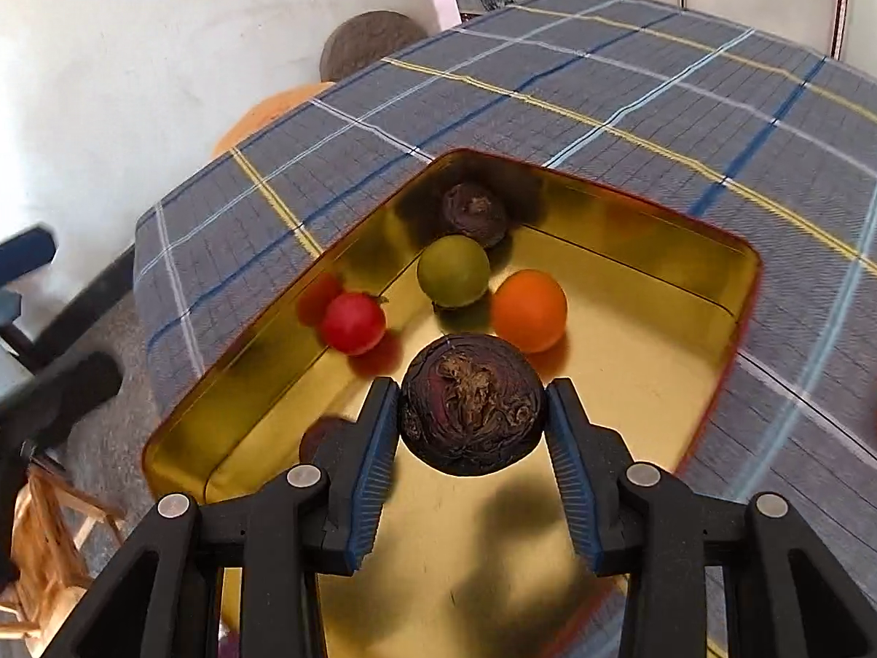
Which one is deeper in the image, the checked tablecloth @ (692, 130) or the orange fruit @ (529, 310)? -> the checked tablecloth
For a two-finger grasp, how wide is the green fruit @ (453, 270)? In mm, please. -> 35 millimeters
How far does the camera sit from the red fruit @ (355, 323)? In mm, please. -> 208 millimeters
